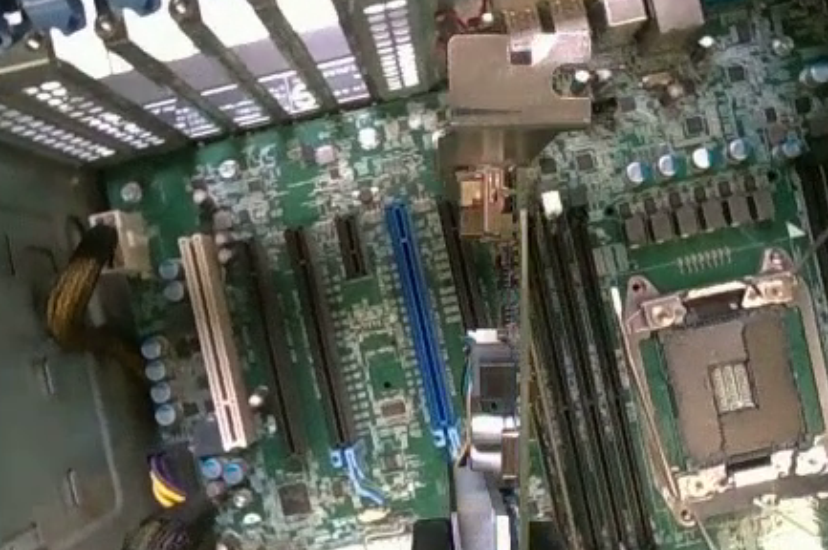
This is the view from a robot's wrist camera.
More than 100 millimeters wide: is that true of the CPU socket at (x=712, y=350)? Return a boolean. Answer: False
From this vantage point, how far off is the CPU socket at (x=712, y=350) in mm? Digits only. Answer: 298
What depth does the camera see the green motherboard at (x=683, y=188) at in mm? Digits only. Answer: 300
